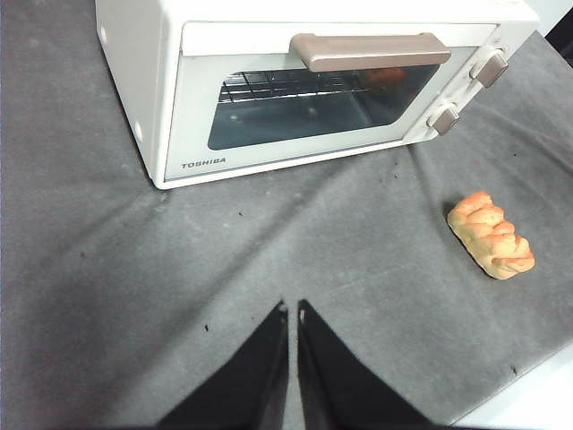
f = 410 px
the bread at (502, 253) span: 10.2 cm
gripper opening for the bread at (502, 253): 5.6 cm
